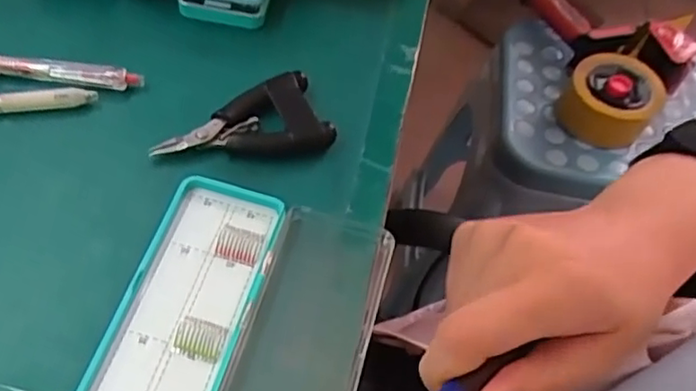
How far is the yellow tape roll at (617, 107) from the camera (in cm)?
71.4
